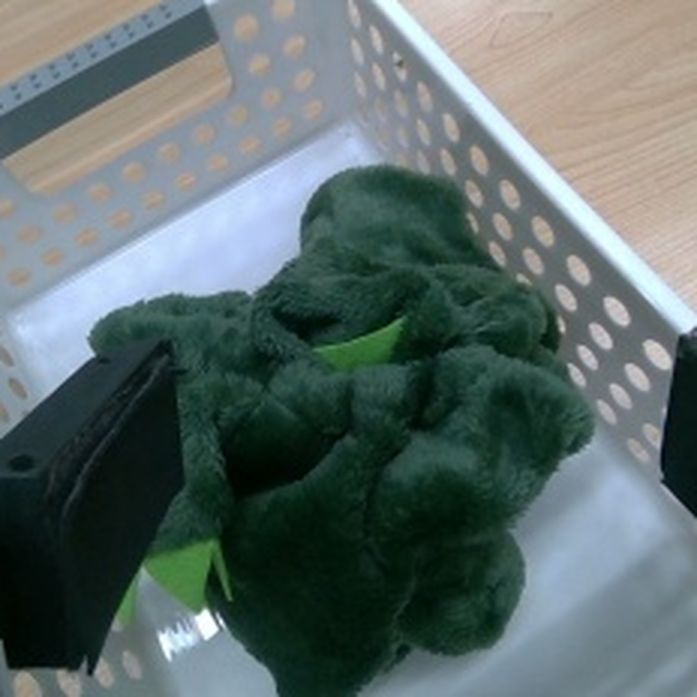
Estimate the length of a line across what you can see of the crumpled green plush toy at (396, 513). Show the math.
Physical size ~ 10.6 cm
Opposite edges: (259, 289), (480, 650)
Apparent size = sqrt((480 - 259)**2 + (650 - 289)**2) = 423 px
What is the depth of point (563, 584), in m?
0.19
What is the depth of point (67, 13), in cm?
31.1
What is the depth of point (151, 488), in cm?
8.8
